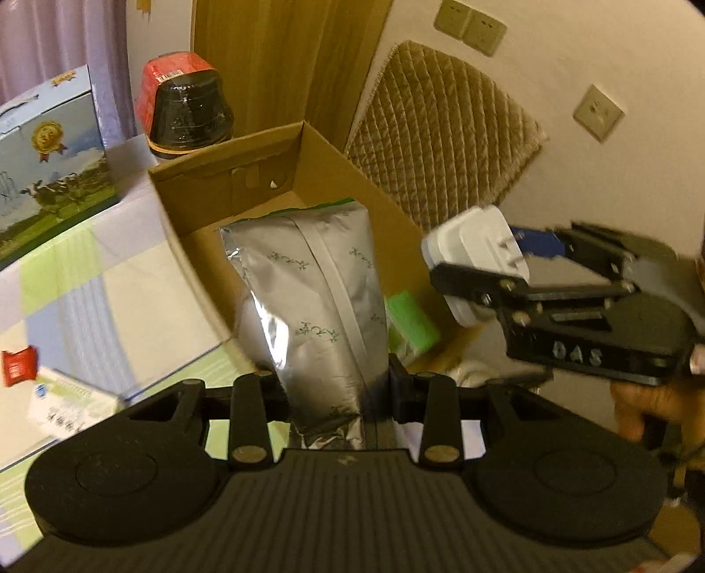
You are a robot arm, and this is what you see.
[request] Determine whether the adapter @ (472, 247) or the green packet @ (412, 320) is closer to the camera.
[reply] The adapter
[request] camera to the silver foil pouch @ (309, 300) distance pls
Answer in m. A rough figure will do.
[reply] 0.10 m
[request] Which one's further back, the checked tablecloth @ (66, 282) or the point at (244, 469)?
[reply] The checked tablecloth @ (66, 282)
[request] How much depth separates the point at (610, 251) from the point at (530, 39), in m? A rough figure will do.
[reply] 0.30 m
